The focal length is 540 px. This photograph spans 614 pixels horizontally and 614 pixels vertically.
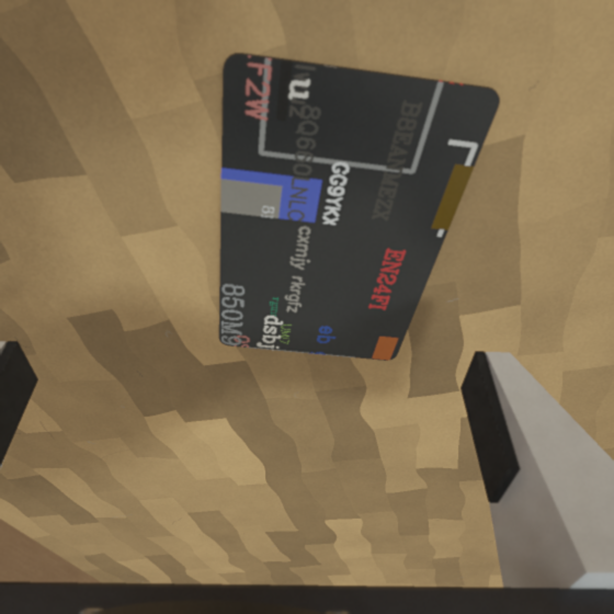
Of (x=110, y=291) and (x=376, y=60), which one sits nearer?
(x=376, y=60)

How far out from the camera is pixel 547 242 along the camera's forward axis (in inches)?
5.16

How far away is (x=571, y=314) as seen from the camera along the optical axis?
0.150 meters

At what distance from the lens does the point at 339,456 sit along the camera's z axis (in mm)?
212

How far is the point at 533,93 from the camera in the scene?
0.341 feet

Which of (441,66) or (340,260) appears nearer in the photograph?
(441,66)

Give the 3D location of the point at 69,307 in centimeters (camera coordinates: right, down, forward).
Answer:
(-6.7, 0.0, 15.1)

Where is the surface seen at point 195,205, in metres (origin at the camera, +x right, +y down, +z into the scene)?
(-0.026, -0.024, 0.125)

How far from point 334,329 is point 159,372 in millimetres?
60

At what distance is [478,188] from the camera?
0.120 meters

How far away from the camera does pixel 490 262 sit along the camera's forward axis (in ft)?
0.446

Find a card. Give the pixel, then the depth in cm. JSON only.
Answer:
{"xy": [337, 200], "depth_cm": 12.2}

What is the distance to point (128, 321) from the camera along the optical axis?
155 mm

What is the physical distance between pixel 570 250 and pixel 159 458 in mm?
167

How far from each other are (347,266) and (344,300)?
13mm

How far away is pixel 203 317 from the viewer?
153 mm

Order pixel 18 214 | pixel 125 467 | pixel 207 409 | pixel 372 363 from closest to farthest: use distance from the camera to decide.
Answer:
pixel 18 214
pixel 372 363
pixel 207 409
pixel 125 467

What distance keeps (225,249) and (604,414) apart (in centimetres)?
14.5
